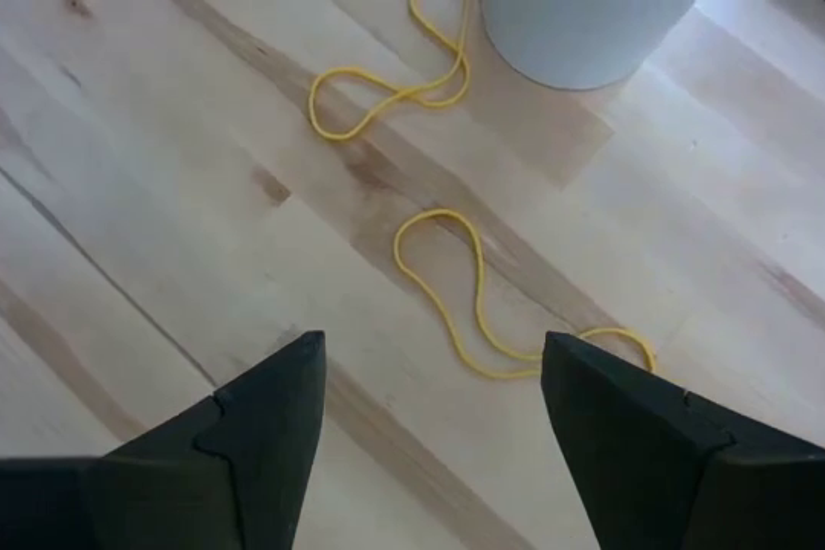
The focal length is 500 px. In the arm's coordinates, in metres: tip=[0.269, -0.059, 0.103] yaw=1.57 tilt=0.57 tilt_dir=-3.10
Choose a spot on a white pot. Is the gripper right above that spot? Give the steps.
White pot: pixel (573, 43)
Going straight down, the gripper lands at: (428, 369)
Error right in the picture ≈ 0.063 m
Error up in the picture ≈ 0.138 m
Picture right, in the arm's axes = (cos(yaw), sin(yaw)) = (cos(1.57), sin(1.57)) = (0.001, 1.000)
Picture up, in the arm's axes = (-sin(yaw), cos(yaw)) = (-1.000, 0.001)
Move = error right * picture right + error up * picture up = 0.063 * (0.001, 1.000) + 0.138 * (-1.000, 0.001) = (-0.138, 0.063) m
Target = tip + move = (0.269, -0.059) + (-0.138, 0.063) = (0.131, 0.004) m
Length of the move = sqrt((-0.138)^2 + 0.063^2) = 0.152 m
Lined up (within 0.02 m)? 0.152 >= 0.02, so no
